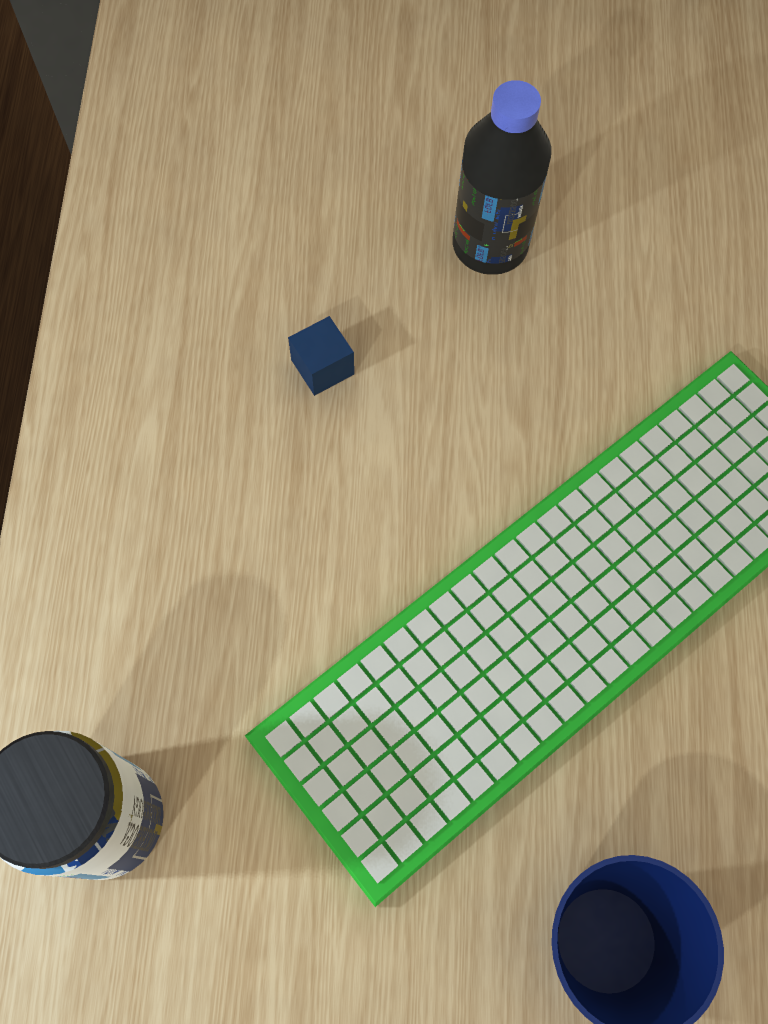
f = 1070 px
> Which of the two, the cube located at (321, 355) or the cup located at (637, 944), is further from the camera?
The cube
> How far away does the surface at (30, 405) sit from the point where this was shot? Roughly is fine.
Approximately 76cm
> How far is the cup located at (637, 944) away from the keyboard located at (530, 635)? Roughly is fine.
Approximately 19cm
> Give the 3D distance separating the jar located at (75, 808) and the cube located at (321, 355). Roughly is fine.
Approximately 35cm
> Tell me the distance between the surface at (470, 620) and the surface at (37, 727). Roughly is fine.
Approximately 28cm
